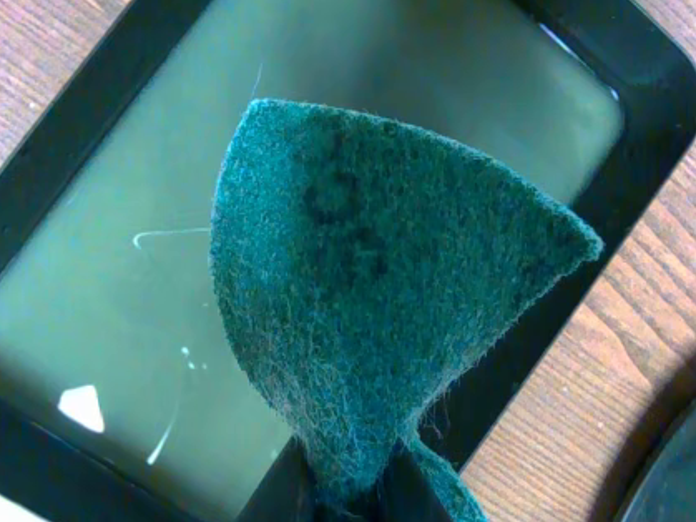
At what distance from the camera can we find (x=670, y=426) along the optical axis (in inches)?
10.29

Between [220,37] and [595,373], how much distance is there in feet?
0.726

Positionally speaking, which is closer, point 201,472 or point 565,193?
point 201,472

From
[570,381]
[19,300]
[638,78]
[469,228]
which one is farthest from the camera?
[570,381]

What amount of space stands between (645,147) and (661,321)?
0.282 ft

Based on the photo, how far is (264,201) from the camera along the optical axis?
79 mm

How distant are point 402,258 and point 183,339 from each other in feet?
0.528

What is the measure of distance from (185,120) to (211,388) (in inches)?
4.21

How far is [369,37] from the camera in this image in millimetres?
221

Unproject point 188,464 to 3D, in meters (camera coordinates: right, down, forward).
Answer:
(-0.065, 0.083, 0.219)

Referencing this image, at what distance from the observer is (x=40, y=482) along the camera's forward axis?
184 mm

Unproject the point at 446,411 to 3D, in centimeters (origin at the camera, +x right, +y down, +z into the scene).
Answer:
(4.1, 6.4, 22.8)

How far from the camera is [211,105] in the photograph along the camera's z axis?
212 millimetres

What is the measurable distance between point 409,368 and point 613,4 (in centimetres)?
19.5

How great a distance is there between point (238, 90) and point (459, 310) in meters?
0.167

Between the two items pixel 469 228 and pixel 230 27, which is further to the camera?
pixel 230 27

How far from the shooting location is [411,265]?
7.5cm

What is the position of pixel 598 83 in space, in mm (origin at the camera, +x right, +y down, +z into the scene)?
(111, -78, 239)

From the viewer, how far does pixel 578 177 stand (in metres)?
0.242

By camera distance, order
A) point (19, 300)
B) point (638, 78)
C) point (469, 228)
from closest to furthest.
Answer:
point (469, 228)
point (19, 300)
point (638, 78)

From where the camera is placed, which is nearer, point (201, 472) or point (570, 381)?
point (201, 472)

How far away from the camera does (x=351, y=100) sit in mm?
222

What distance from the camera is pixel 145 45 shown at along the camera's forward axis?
19.0cm
